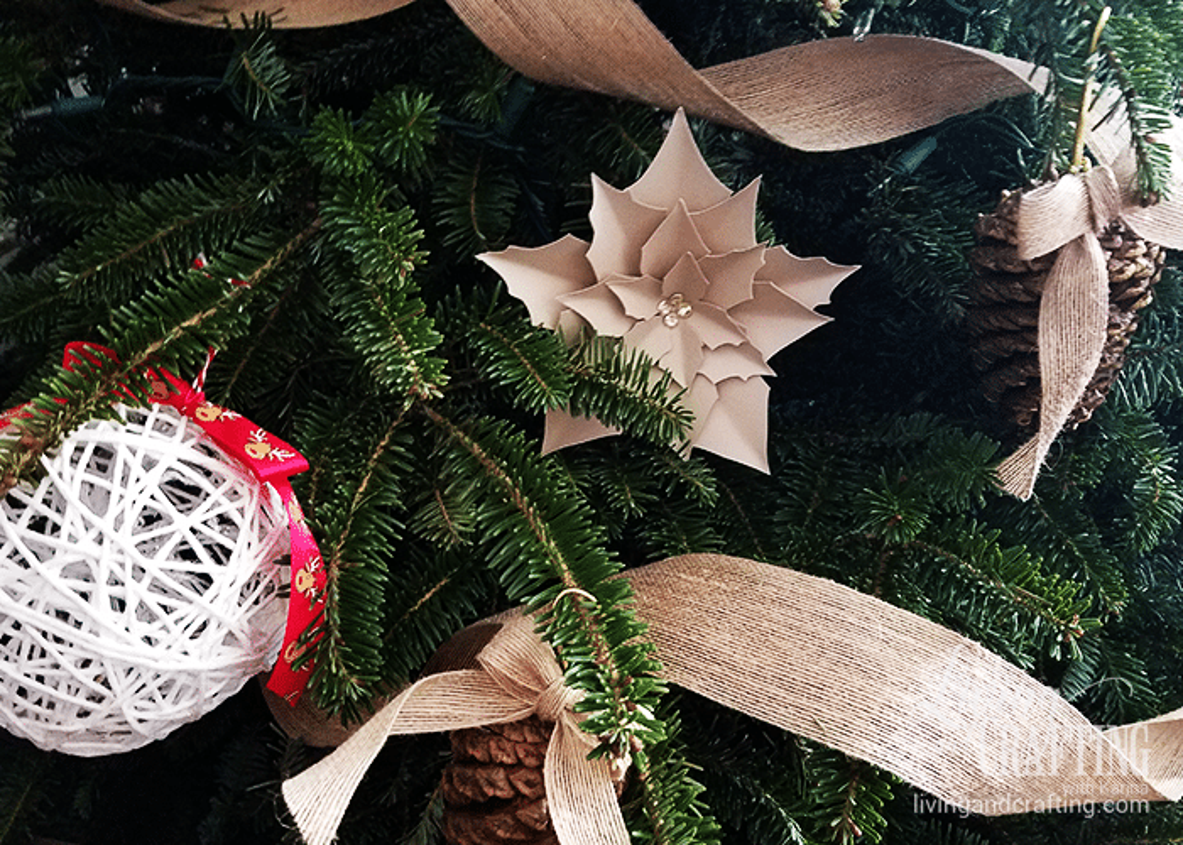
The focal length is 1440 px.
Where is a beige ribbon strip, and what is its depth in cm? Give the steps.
Location: (1065, 303)
Edges: (1028, 496), (1082, 174)
Span in pixels = √((1082 − 1028)² + (496 − 174)²) = 326 px
True span ≈ 11.9 cm
Distance from the camera = focal length × true span / span in pixels = 1440 × 11.9 / 326 = 52.6 cm
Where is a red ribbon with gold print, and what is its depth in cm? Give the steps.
Location: (261, 467)
Edges: (98, 345), (311, 666)
Span in pixels = √((311 − 98)² + (666 − 345)²) = 385 px
True span ≈ 12.7 cm
Distance from the camera = focal length × true span / span in pixels = 1440 × 12.7 / 385 = 47.5 cm
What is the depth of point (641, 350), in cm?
52.7
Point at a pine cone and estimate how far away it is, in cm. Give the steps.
Location: (1021, 313)
Edges: (982, 392), (1124, 227)
Span in pixels = √((1124 − 982)² + (392 − 227)²) = 218 px
True span ≈ 8.4 cm
Distance from the camera = focal length × true span / span in pixels = 1440 × 8.4 / 218 = 55.5 cm
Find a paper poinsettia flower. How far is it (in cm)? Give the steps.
Location: (676, 293)
Edges: (592, 228), (774, 374)
Span in pixels = √((774 − 592)² + (374 − 228)²) = 233 px
True span ≈ 8.6 cm
Distance from the camera = focal length × true span / span in pixels = 1440 × 8.6 / 233 = 53.2 cm
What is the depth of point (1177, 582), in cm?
60.7
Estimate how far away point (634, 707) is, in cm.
44.4
